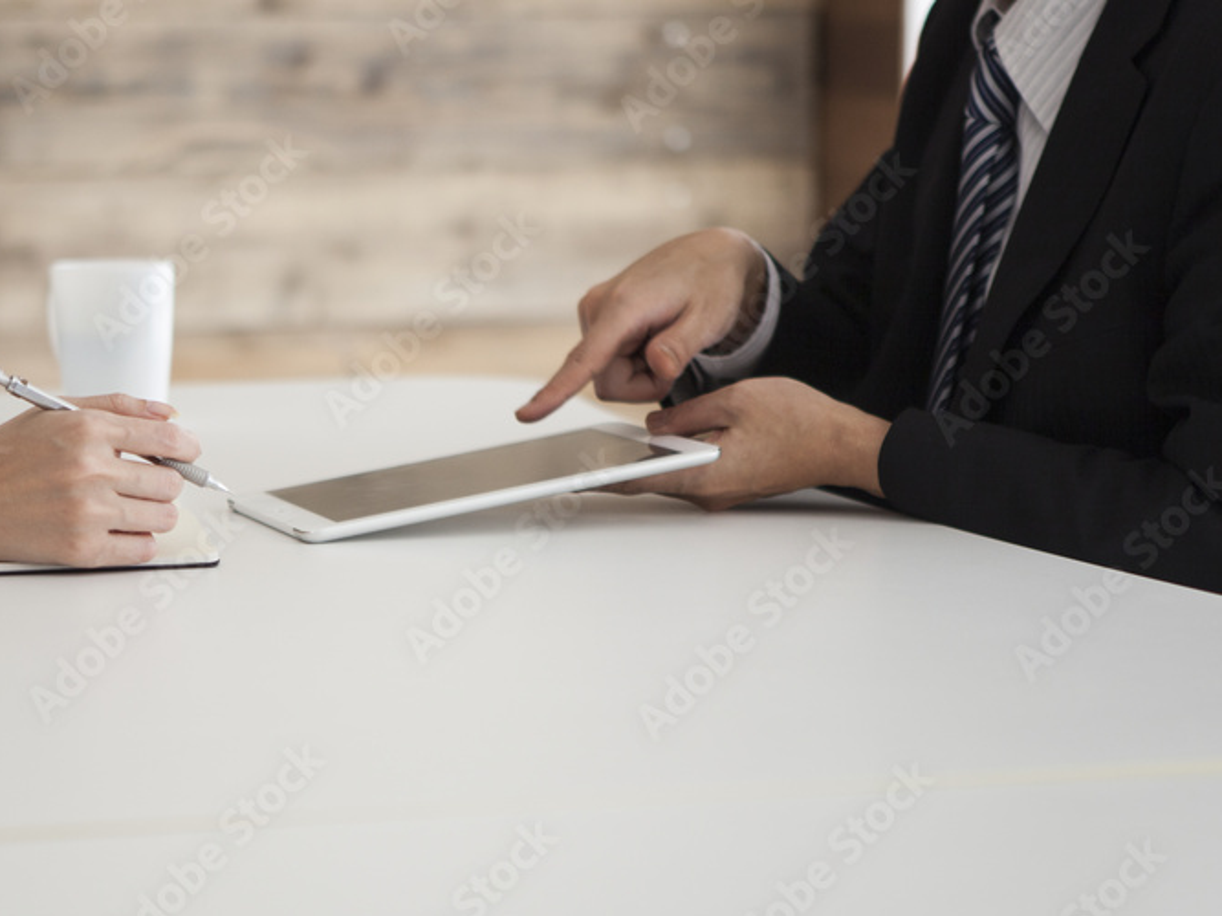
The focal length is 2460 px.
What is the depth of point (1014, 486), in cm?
123.6
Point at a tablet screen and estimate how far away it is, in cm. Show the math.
Position in the image: (468, 473)
Opposite edges: (270, 495), (673, 451)
Size in the image = √((673 − 270)² + (495 − 451)²) = 405 px
Real size ≈ 21.0 cm
Distance = focal length × real size / size in the image = 2460 × 21.0 / 405 = 127.6 cm
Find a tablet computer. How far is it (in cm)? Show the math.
Position in the image: (469, 480)
Opposite edges: (242, 513), (715, 447)
Size in the image = √((715 − 242)² + (513 − 447)²) = 478 px
Real size ≈ 24.3 cm
Distance = focal length × real size / size in the image = 2460 × 24.3 / 478 = 125.1 cm
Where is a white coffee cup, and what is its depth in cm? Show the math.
Position in the image: (112, 325)
Opposite edges: (99, 259), (127, 392)
Size in the image = √((127 − 99)² + (392 − 259)²) = 136 px
Real size ≈ 8.4 cm
Distance = focal length × real size / size in the image = 2460 × 8.4 / 136 = 151.9 cm
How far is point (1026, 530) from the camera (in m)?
1.23
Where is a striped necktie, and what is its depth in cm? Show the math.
Position in the image: (977, 211)
Opposite edges: (944, 409), (995, 13)
Size in the image = √((995 − 944)² + (409 − 13)²) = 399 px
Real size ≈ 22.8 cm
Distance = focal length × real size / size in the image = 2460 × 22.8 / 399 = 140.6 cm
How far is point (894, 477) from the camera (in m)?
1.26
